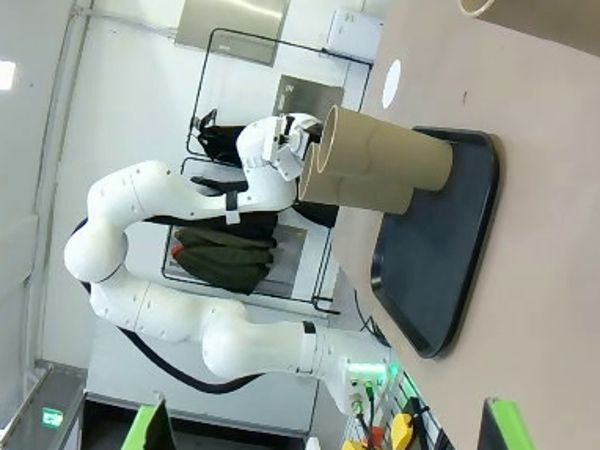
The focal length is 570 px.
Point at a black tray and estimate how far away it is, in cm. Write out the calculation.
Position in the image: (426, 257)
Edges: (402, 331), (466, 130)
Span in the image = sqrt((466 - 402)**2 + (331 - 130)**2) = 211 px
True span ~ 26.9 cm
Depth = focal length * true span / span in the image = 570 * 26.9 / 211 = 72.7 cm
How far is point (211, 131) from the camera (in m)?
4.059
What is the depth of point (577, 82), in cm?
44.8
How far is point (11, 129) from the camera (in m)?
3.242
